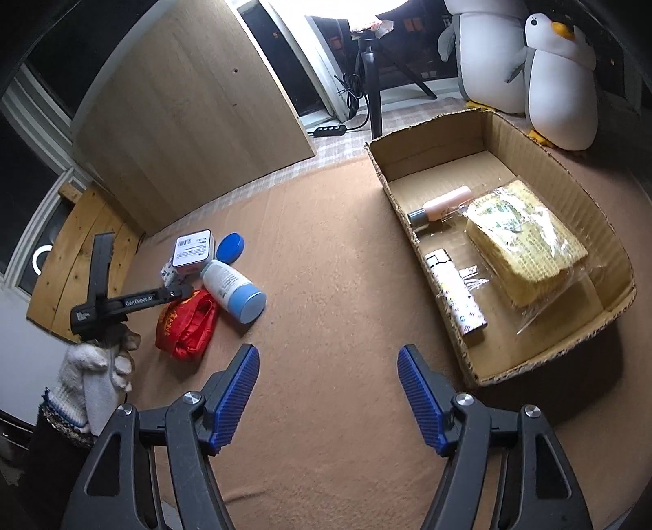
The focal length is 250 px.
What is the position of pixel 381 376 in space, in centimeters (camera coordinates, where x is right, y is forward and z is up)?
(4.5, 19.9, -7.8)

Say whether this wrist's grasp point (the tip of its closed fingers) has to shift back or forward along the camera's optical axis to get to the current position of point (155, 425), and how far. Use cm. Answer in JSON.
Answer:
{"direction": "back", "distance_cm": 6.9}

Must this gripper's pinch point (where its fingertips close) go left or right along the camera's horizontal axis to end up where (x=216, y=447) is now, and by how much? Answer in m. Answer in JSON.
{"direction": "left", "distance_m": 0.035}

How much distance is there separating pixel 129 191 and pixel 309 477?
0.718m

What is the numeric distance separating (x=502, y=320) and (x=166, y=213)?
69.7 cm

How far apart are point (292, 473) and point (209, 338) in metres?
0.192

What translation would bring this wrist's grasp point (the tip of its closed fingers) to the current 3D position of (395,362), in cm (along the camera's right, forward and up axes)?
(5.6, 7.0, -3.0)

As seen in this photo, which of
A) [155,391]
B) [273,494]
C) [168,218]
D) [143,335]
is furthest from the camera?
[168,218]

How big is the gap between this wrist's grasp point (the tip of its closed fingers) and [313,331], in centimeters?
11.8

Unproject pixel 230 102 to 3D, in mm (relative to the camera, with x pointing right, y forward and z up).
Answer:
(-163, 323, 306)

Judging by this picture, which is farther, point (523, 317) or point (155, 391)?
point (155, 391)

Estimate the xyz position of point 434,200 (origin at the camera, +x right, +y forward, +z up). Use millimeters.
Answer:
(104, 219, 80)

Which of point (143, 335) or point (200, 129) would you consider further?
point (143, 335)

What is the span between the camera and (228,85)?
298 millimetres

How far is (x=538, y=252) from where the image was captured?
0.461 ft

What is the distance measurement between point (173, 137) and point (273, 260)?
35.8 cm

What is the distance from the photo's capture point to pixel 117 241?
0.561 meters

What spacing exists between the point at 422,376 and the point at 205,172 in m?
0.526

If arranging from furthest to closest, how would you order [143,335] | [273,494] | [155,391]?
[143,335]
[155,391]
[273,494]

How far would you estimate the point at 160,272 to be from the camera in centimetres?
46.3

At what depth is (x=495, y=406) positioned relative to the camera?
14.5 cm

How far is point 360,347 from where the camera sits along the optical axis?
0.718ft

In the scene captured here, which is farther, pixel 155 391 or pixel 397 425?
pixel 155 391

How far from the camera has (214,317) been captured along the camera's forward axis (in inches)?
12.08

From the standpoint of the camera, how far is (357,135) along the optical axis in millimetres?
384

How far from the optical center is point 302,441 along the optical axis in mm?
197

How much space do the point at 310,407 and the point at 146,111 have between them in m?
0.582
